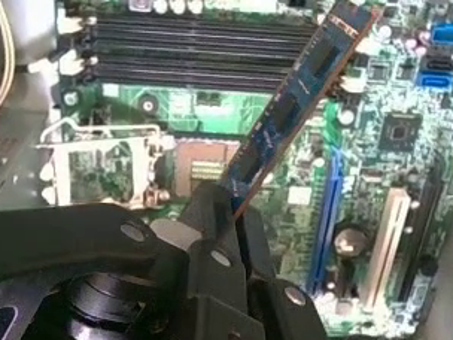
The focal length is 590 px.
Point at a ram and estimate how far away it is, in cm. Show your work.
Position in the image: (300, 90)
Edge pixels: (232, 191), (359, 6)
Span in the image = sqrt((359 - 232)**2 + (191 - 6)**2) = 224 px
Real span ~ 5.5 cm
Depth = focal length * real span / span in the image = 590 * 5.5 / 224 = 14.5 cm
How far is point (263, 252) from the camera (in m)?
0.140
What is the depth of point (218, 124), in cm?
34.1
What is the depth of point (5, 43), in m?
0.316
